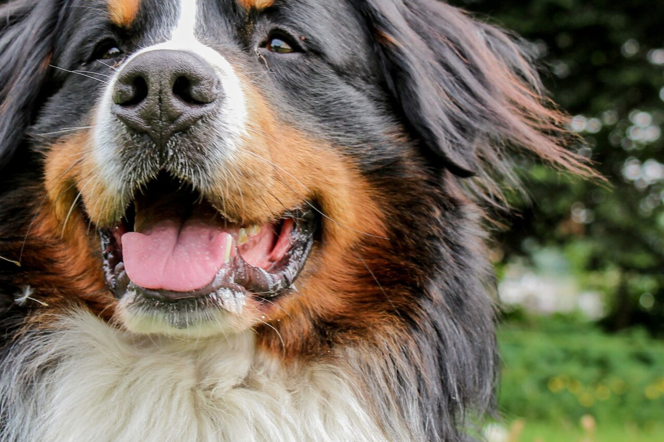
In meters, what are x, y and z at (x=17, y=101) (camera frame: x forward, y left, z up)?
(2.52, 0.87, 0.33)

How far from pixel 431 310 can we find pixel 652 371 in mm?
8475

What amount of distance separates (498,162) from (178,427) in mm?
1274

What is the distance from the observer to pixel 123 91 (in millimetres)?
2057

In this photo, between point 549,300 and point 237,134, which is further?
point 549,300

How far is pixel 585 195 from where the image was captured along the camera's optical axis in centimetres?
1109

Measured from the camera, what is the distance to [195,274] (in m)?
2.16

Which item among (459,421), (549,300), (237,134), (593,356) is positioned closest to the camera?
(237,134)

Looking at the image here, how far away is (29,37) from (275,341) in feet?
3.82

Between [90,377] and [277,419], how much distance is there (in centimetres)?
48

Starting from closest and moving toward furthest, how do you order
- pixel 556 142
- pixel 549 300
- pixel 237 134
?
pixel 237 134, pixel 556 142, pixel 549 300

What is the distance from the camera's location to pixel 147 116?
82.1 inches

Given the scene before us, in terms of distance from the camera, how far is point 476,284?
2.59 m

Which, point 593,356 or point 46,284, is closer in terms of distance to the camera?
point 46,284

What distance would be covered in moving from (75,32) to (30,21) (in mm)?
193

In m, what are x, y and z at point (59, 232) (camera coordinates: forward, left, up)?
(2.39, 0.71, -0.03)

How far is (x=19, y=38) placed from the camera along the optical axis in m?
2.66

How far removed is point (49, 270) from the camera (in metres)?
2.39

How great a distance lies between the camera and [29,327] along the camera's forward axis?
7.77 feet

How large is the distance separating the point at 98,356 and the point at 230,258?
436mm

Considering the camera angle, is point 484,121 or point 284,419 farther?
point 484,121

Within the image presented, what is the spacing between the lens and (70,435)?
2.24 meters

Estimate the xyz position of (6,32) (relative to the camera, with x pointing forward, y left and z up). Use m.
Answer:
(2.73, 0.98, 0.57)
